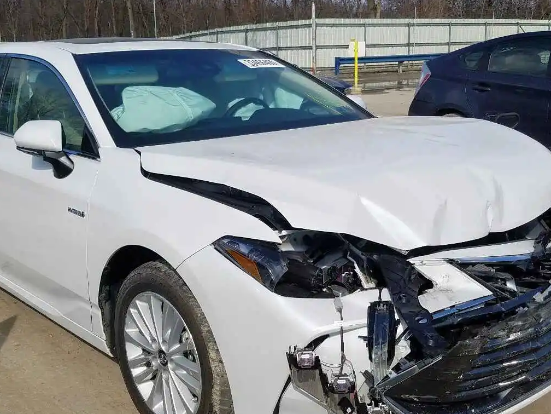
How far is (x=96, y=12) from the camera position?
3995 cm

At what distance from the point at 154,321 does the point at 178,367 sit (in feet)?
0.70

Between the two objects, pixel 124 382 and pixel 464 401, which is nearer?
pixel 464 401

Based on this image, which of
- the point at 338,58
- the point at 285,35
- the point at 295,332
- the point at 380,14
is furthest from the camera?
the point at 380,14

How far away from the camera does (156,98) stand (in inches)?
139

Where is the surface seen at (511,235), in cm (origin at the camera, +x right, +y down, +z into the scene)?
(96, 12, 283)

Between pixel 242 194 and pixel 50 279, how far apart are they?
135cm

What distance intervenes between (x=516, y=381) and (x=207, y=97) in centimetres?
211

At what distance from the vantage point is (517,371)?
96.3 inches

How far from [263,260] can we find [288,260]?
9cm

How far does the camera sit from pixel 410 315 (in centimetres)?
227

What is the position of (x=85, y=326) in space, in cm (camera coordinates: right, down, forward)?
(-93, 58, 333)

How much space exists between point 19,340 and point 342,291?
2.42m

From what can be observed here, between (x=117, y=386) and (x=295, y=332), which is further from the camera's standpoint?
(x=117, y=386)

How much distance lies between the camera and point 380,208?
244 cm

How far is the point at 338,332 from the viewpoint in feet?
7.51

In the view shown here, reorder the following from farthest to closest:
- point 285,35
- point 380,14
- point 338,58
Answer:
point 380,14 > point 285,35 > point 338,58

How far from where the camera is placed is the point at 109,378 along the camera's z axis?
355cm

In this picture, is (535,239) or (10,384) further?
(10,384)

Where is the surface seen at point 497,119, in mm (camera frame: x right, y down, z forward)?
(1490, -589, 4684)

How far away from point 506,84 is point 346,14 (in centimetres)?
3505

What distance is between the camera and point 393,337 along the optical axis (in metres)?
2.24

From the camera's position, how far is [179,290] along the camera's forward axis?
8.67 ft
